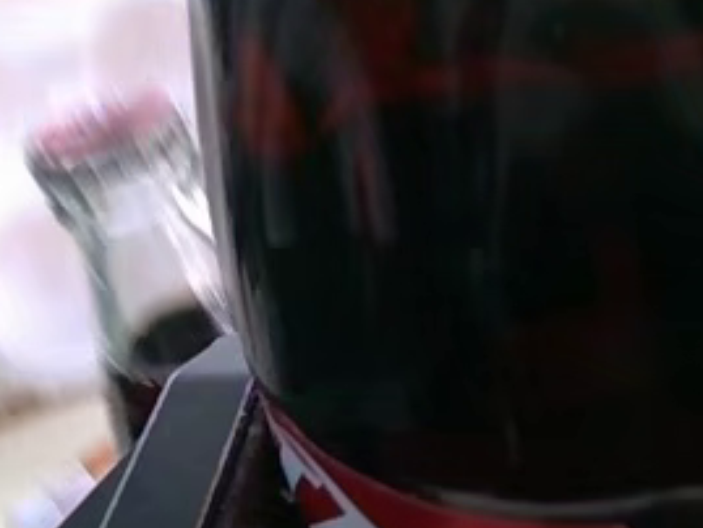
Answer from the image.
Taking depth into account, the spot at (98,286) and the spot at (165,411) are 0.142 metres apart.
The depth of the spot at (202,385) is 0.076 metres.
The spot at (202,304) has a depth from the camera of 0.214 metres.
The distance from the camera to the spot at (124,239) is 0.204 metres.
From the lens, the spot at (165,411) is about 0.073 metres away.
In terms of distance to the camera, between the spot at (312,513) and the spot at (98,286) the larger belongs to the spot at (98,286).
